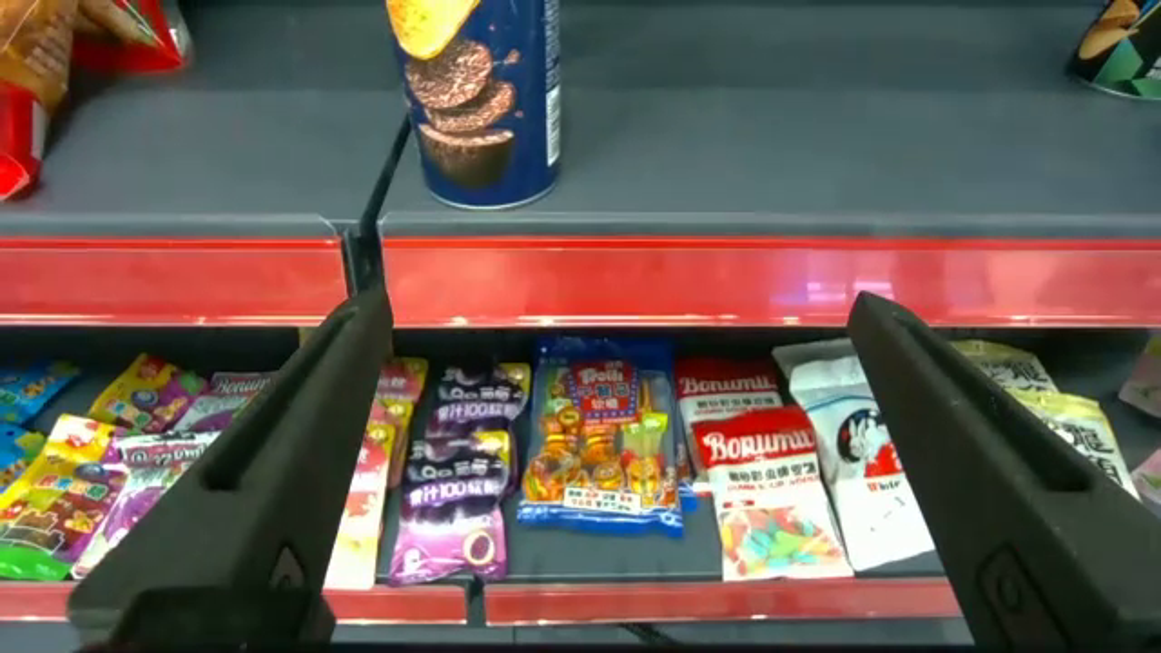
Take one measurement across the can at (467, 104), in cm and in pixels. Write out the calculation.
Physical size ≈ 6.3 cm
Endpoints: (409, 104), (559, 104)
Apparent size = 559 - 409 = 150 px
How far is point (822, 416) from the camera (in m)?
0.62
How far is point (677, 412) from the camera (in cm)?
66.1
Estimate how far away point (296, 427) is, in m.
0.09
